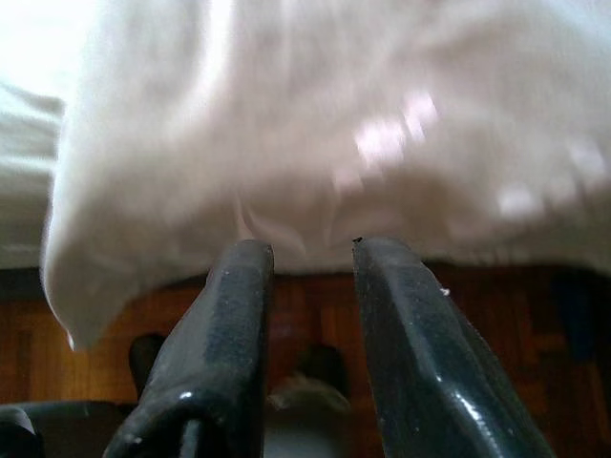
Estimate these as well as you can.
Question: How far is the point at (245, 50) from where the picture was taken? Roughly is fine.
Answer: 169 mm

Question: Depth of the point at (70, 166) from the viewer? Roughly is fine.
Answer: 185 mm

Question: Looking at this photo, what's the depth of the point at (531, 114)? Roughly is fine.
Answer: 164 mm

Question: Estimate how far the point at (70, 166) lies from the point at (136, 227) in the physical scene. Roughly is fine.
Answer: 43 mm

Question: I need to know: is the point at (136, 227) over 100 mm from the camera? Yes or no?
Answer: yes

